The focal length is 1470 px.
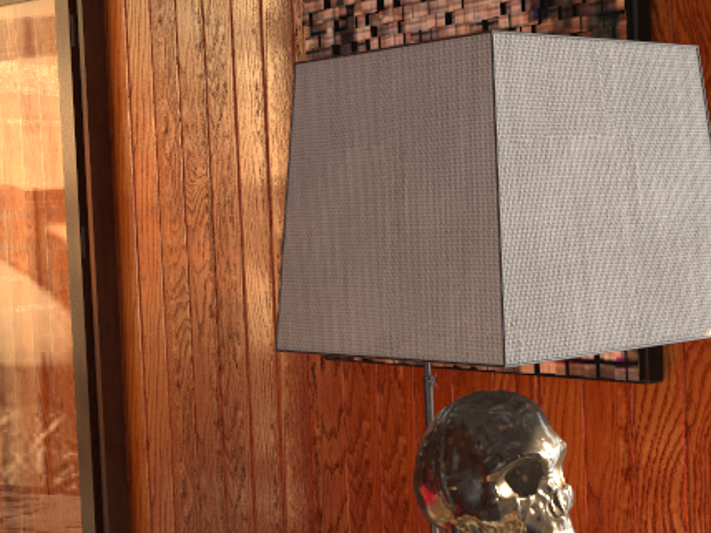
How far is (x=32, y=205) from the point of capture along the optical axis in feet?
13.5

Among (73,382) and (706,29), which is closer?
(706,29)

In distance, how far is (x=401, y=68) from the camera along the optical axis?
4.24 feet

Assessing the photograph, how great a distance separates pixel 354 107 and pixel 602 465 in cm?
146

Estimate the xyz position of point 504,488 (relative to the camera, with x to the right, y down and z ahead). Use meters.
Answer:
(0.14, 0.21, 1.36)

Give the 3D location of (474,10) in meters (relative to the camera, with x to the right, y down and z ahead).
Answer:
(0.22, -0.48, 2.74)

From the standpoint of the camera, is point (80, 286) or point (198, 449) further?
point (80, 286)

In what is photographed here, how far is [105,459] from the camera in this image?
3.93m

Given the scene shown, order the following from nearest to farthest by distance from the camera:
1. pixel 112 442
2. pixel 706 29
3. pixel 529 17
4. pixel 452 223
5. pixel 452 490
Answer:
pixel 452 223
pixel 452 490
pixel 706 29
pixel 529 17
pixel 112 442

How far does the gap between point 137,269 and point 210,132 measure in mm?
495

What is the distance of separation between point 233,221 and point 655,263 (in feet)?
7.49

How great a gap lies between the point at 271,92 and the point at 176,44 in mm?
412

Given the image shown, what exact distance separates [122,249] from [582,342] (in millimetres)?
2805

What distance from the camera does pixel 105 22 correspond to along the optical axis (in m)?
3.92

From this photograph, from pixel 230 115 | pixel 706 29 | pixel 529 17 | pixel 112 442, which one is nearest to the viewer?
pixel 706 29

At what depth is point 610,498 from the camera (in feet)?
8.63

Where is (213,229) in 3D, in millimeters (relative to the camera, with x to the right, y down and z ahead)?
(-337, -88, 3588)

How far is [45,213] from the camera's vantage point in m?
4.07

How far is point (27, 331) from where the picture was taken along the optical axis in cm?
415

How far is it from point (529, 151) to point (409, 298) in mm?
167

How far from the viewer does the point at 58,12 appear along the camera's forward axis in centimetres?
397

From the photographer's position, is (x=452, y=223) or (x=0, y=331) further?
(x=0, y=331)

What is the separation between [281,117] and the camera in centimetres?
335
